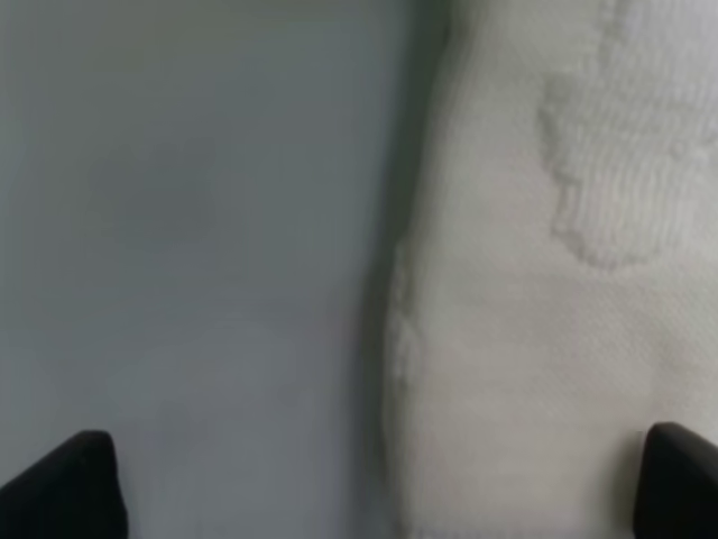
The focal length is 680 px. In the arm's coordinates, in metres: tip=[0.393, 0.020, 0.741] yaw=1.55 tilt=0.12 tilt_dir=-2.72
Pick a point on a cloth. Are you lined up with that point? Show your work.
Cloth: at (554, 303)
Going straight down, the gripper lands at: (375, 440)
Gap right in the picture ≈ 0.030 m
Gap up in the picture ≈ 0.025 m
Picture right, in the arm's axes = (cos(yaw), sin(yaw)) = (cos(1.55), sin(1.55)) = (0.021, 1.000)
Picture up, in the arm's axes = (-sin(yaw), cos(yaw)) = (-1.000, 0.021)
Move = gap right × picture right + gap up × picture up = 0.030 × (0.021, 1.000) + 0.025 × (-1.000, 0.021) = (-0.024, 0.031) m
Goal = tip + move = (0.393, 0.020) + (-0.024, 0.031) = (0.369, 0.051) m
Distance to move = √((-0.024)² + 0.031²) = 0.039 m
Lined up (within 0.02 m)? 0.039 ≥ 0.02, so no
